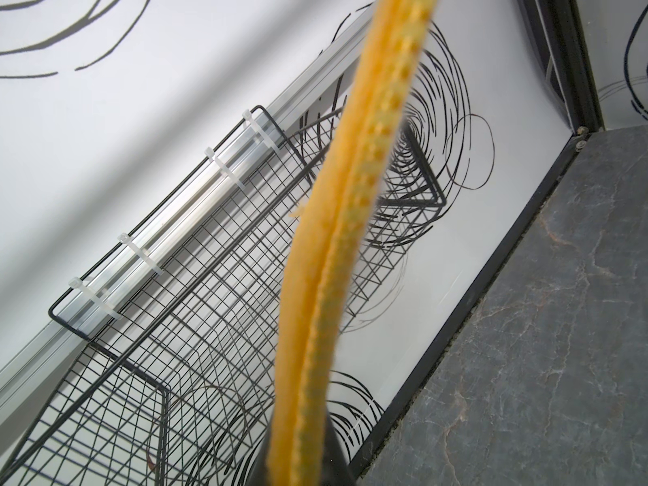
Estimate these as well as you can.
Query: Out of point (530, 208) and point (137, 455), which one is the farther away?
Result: point (530, 208)
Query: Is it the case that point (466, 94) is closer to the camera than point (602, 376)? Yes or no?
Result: no
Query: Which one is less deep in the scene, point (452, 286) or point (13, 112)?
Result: point (13, 112)
